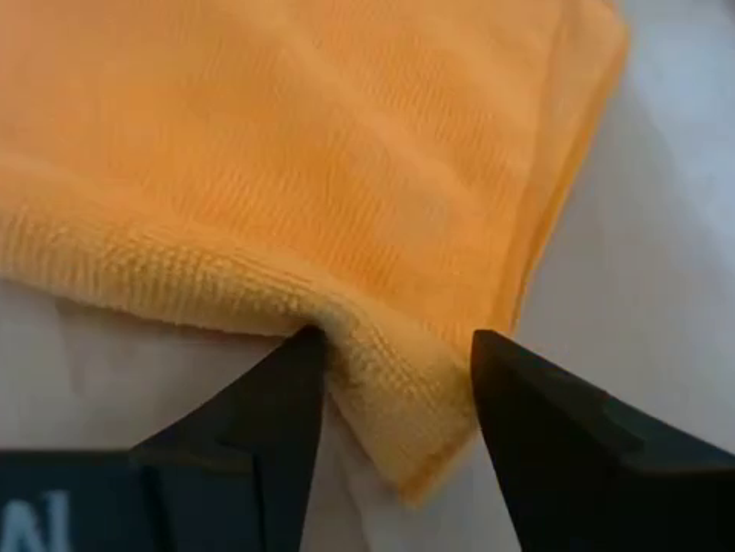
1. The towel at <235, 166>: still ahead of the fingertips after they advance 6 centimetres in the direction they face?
nope
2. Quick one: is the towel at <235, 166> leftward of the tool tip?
yep
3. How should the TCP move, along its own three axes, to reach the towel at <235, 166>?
left 3.8 centimetres, up 3.9 centimetres, forward 2.5 centimetres
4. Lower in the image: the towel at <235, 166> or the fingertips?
the fingertips
